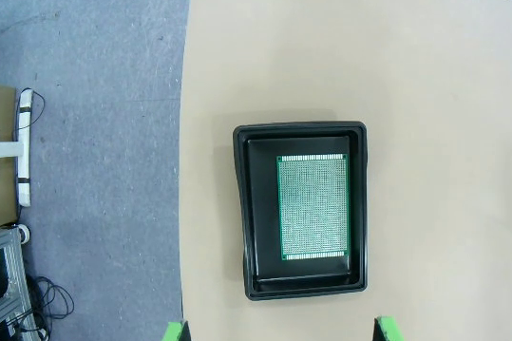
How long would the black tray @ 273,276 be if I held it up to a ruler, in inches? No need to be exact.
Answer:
7
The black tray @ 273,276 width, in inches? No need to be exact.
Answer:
5
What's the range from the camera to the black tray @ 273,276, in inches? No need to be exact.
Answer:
16
